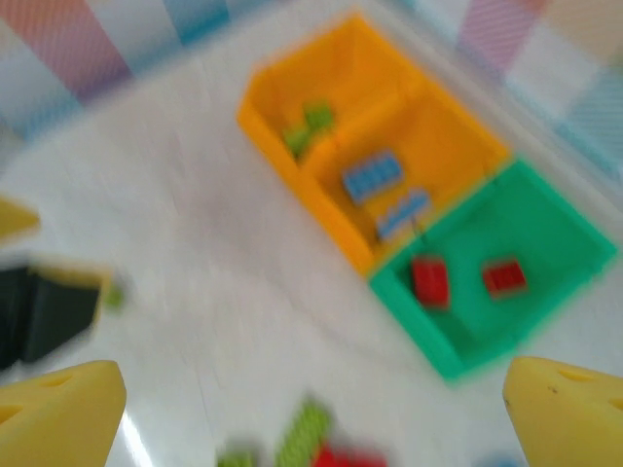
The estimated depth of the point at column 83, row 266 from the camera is 0.43 meters.
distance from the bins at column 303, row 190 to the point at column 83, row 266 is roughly 0.26 meters
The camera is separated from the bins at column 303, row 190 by 0.40 meters.
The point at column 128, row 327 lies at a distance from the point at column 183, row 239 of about 0.11 meters.
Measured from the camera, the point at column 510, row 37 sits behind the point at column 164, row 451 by 0.09 meters.
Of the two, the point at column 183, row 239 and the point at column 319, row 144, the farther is the point at column 183, row 239.
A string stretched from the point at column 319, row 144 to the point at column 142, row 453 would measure 0.34 meters.
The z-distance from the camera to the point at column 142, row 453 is 0.36 meters.
